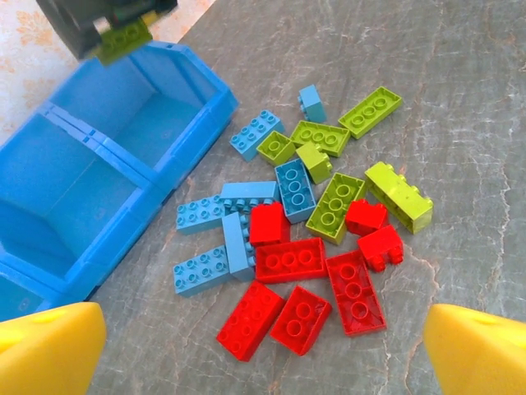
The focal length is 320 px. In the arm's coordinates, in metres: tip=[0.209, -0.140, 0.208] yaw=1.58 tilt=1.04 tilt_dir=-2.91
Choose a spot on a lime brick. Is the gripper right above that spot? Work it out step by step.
Lime brick: at (124, 37)
Going straight down, the gripper lands at: (356, 367)
Gap right in the image ~ -0.148 m
Gap up in the image ~ 0.267 m
Image right, in the arm's axes = (cos(yaw), sin(yaw)) = (cos(1.58), sin(1.58)) = (-0.009, 1.000)
Image up, in the arm's axes = (-sin(yaw), cos(yaw)) = (-1.000, -0.009)
Move = gap right * image right + gap up * image up = -0.148 * (-0.009, 1.000) + 0.267 * (-1.000, -0.009) = (-0.266, -0.150) m
New position = tip + move = (0.209, -0.140) + (-0.266, -0.150) = (-0.057, -0.290) m
Distance to move = sqrt((-0.266)**2 + (-0.150)**2) = 0.305 m
Lined up (within 0.02 m)? 0.305 >= 0.02, so no
